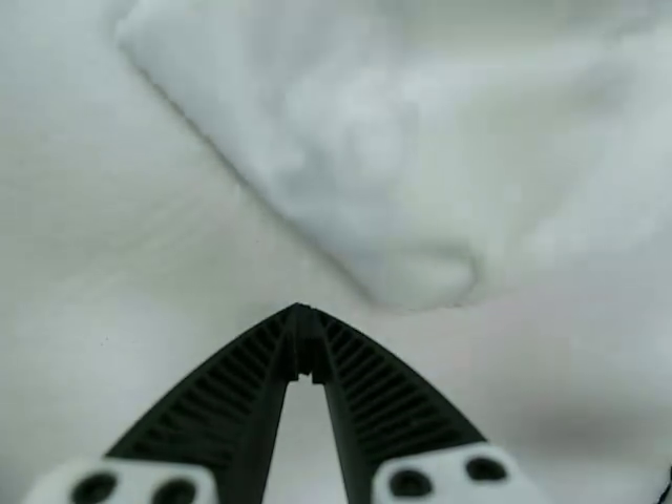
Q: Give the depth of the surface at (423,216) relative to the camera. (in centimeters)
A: Approximately 16.3cm.
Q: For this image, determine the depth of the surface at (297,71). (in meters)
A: Approximately 0.141m.
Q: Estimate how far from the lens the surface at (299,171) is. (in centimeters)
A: Approximately 15.5cm.
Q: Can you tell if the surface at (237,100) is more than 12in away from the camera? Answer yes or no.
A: No.
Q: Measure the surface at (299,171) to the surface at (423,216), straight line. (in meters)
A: Approximately 0.045m.
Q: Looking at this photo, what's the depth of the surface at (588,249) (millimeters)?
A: Approximately 168mm.
